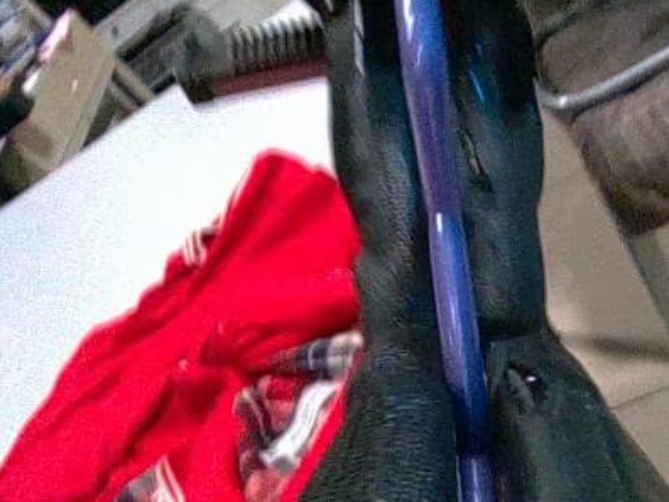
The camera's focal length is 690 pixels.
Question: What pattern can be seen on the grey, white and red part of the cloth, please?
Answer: A plaid or checked pattern.

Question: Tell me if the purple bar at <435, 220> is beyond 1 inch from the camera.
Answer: yes

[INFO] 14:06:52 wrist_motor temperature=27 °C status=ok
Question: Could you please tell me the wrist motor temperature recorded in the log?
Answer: 27 °C

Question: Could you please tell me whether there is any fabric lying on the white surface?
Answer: Yes, there is.

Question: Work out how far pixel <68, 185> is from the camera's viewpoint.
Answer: 34.9 inches

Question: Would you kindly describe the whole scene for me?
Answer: A red garment with some plaid fabric lies crumpled on a white tabletop. A dark gripper-like structure and a glossy blue-purple rod run down the right of center, close to the camera. The background is blurry, with a tiled floor on the right and assorted items at the upper left.

